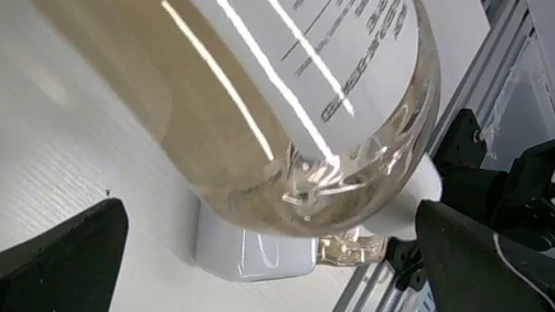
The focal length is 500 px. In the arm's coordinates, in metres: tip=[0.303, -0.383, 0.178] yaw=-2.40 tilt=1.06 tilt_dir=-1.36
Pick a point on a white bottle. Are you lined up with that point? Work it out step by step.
White bottle: at (253, 249)
Where the gripper would land, going straight down: (73, 179)
Error right in the image ≈ 0.090 m
Error up in the image ≈ -0.043 m
Image right, in the arm's axes = (cos(yaw), sin(yaw)) = (cos(-2.40), sin(-2.40)) = (-0.737, -0.675)
Image up, in the arm's axes = (-sin(yaw), cos(yaw)) = (0.675, -0.737)
Move = error right × image right + error up × image up = 0.090 × (-0.737, -0.675) + (-0.043) × (0.675, -0.737) = (-0.095, -0.029) m
New position = tip + move = (0.303, -0.383) + (-0.095, -0.029) = (0.208, -0.412) m
Distance to move = √((-0.095)² + (-0.029)²) = 0.099 m
Lined up (within 0.02 m)? 0.099 ≥ 0.02, so no
